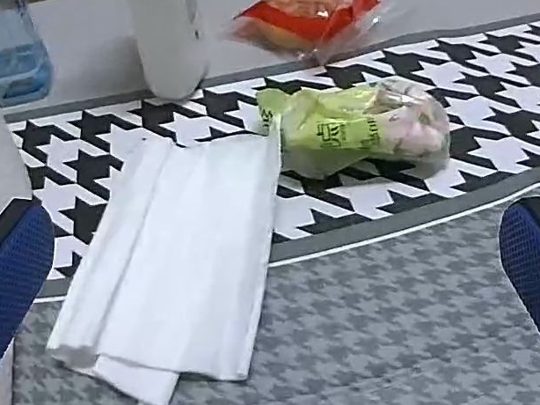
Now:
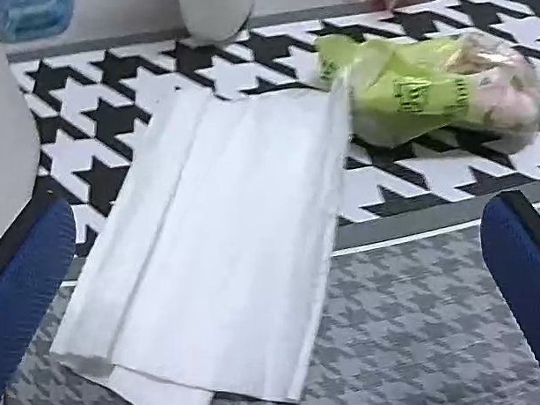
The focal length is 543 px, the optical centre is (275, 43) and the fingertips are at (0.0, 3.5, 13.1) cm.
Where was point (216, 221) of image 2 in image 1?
[178, 242]
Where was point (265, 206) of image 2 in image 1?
[216, 228]
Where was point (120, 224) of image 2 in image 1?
[99, 249]
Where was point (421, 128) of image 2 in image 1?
[345, 161]
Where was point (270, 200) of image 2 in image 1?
[220, 223]
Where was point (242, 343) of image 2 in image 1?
[202, 335]
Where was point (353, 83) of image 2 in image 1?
[284, 126]
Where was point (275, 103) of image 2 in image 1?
[225, 147]
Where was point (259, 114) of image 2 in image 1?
[212, 156]
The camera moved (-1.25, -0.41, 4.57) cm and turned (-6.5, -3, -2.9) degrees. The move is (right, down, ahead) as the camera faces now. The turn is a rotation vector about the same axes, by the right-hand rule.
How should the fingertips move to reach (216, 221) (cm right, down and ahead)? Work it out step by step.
In image 1: (178, 242)
Lens distortion: too large to triangulate
Depth by eye ≈ 17.1 cm
Right of the camera ≈ -1.9 cm
Down from the camera ≈ 5.8 cm
Offset = (right, down, depth) - fingertips = (-1.9, 5.8, 17.1) - (0.0, 3.5, 13.1) = (-1.9, 2.3, 4.0) cm
Between the fingers? no
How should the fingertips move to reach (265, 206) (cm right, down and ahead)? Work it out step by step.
In image 1: (216, 228)
Lens distortion: too large to triangulate
Depth by eye ≈ 17.3 cm
Right of the camera = (x - centre x) · depth / focal length = (265 - 275) · 17.3 / 543 = -0.3 cm
Down from the camera = (y - centre y) · depth / focal length = (206 - 43) · 17.3 / 543 = 5.2 cm
Offset = (right, down, depth) - fingertips = (-0.3, 5.2, 17.3) - (0.0, 3.5, 13.1) = (-0.3, 1.7, 4.2) cm
Between the fingers? no
